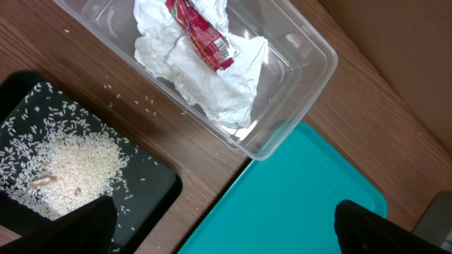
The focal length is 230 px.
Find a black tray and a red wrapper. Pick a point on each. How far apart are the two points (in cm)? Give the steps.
Black tray: pixel (156, 191), depth ~ 37.4 cm
Red wrapper: pixel (215, 50), depth ~ 34.3 cm
Gap in the image plane ~ 24.1 cm
Depth gap = 37.4 - 34.3 = 3.1 cm
Distance = sqrt(gap in the image plane**2 + depth gap**2) = sqrt(24.1**2 + 3.1**2) = 24.3 cm
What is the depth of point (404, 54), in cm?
38.0
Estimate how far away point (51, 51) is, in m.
0.33
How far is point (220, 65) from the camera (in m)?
0.35
